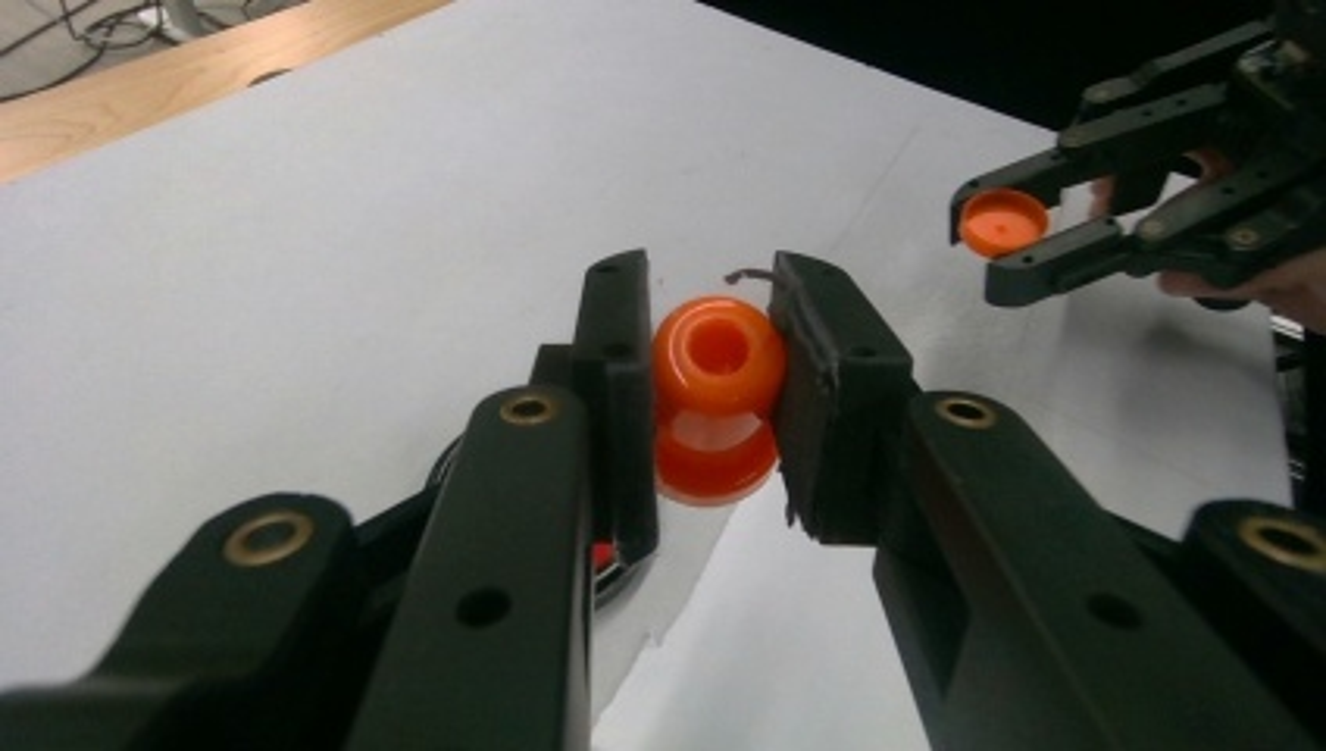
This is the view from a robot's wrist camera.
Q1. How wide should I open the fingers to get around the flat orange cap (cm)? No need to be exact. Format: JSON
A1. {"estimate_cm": 3}

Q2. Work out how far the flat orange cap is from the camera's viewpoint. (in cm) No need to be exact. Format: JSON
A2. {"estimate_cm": 23}

